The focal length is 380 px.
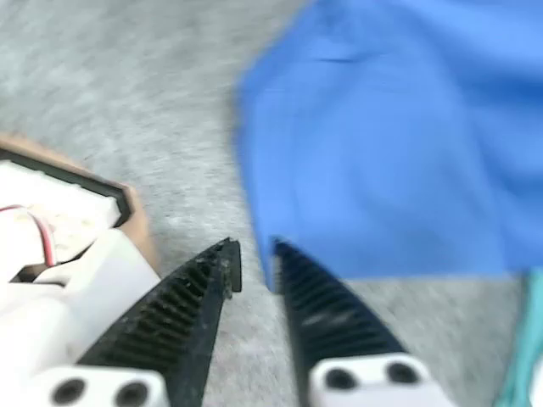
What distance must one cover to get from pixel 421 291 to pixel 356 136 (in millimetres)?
92

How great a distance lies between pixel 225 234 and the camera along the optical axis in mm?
182

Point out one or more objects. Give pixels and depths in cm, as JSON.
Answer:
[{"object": "blue hem", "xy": [266, 264], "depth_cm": 18.9}]

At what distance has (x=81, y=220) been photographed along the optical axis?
0.164m

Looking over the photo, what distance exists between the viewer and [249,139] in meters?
0.160

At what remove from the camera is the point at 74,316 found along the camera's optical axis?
108 mm

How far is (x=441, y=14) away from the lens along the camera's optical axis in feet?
0.460

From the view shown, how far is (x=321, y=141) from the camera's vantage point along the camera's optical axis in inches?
6.33

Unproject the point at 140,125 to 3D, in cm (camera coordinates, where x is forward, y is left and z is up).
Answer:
(15.8, 5.2, 3.0)

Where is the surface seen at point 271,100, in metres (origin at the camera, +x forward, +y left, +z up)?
(0.154, -0.002, 0.039)

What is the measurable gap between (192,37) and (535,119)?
0.140 meters

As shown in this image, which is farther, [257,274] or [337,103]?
[257,274]

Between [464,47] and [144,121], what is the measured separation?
12.7cm

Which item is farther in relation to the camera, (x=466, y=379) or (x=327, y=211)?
(x=466, y=379)

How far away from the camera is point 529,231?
0.589ft

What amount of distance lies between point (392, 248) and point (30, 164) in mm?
167

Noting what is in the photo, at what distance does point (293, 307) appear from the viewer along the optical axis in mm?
100

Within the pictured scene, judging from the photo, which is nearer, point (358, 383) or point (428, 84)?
point (358, 383)
